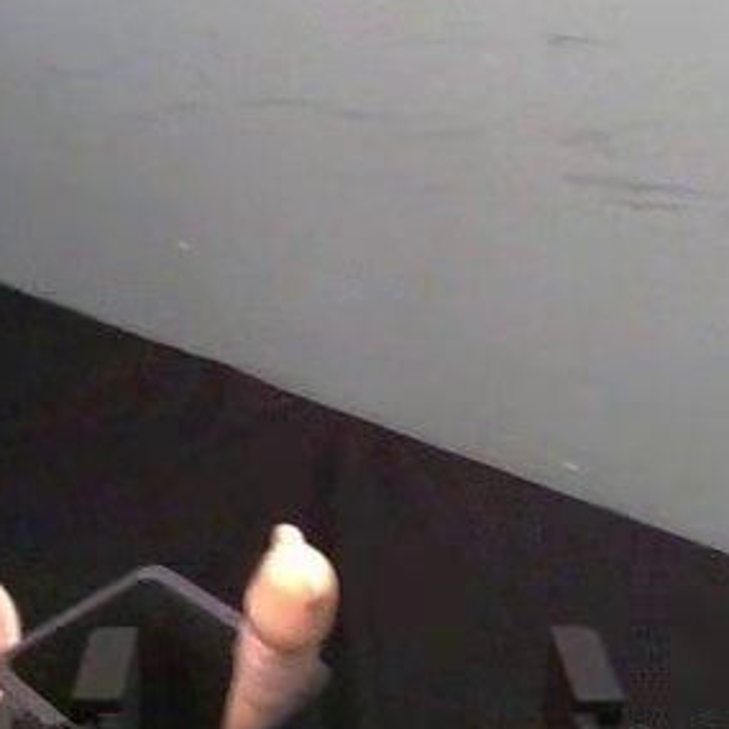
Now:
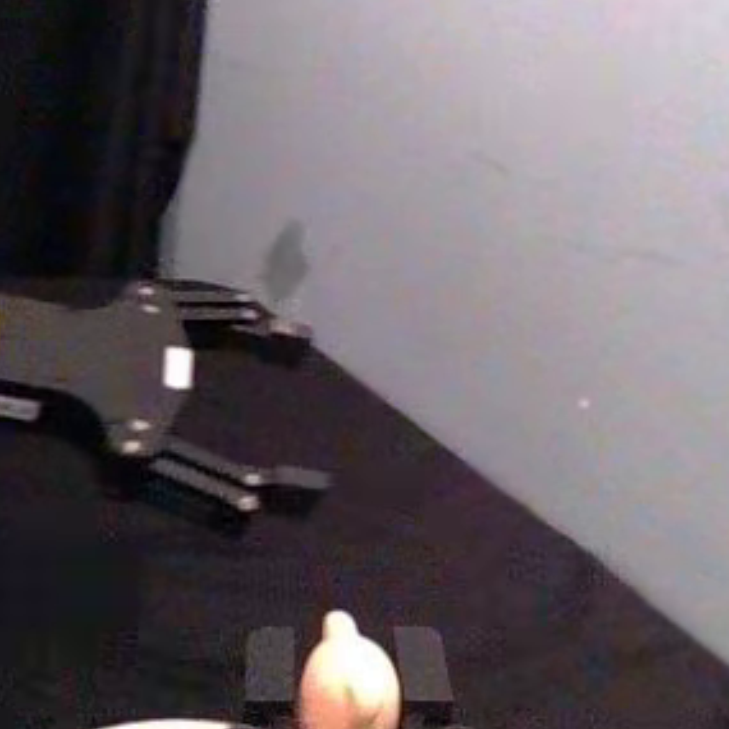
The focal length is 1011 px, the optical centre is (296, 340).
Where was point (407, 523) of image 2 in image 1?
[68, 390]
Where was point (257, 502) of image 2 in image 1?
out of view
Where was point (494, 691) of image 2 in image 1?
[139, 487]
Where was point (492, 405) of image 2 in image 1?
[127, 273]
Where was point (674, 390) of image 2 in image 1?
[235, 209]
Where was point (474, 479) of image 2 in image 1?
[128, 339]
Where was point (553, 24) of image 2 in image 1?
out of view
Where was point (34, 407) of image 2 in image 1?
out of view
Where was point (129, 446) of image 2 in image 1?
out of view
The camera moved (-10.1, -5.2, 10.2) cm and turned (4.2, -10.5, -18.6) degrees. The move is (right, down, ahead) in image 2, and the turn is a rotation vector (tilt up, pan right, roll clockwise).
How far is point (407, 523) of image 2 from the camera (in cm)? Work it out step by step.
Match in image 1: (68, 390)
Lens distortion: small
With the camera's turn undone = (68, 390) rotated by (-4.2, 10.5, 18.6) degrees = (238, 417)
Shift in x = 238 - 407 = -169 px
Pixels from centre = 238 - 296 = -58 px
Depth = (focal length · move right - pixels from centre · move ahead) / shift = (1011 · (-10.1) - (-58) · 10.2) / (-169) = (-10211.1 - (-591.6)) / (-169) = -9619.5 / (-169) = 56.9 cm
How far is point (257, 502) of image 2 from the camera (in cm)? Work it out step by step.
Match in image 1: out of view, so can't triangulate
Depth by eye ≈ 33.5 cm
